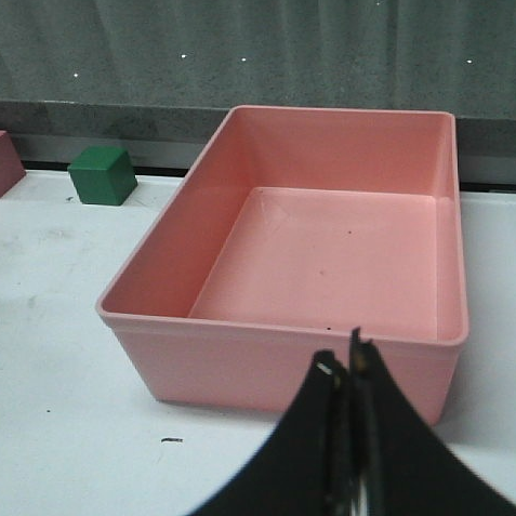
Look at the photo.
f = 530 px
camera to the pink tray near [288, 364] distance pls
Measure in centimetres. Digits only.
35.3

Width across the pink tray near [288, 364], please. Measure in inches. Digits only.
9.4

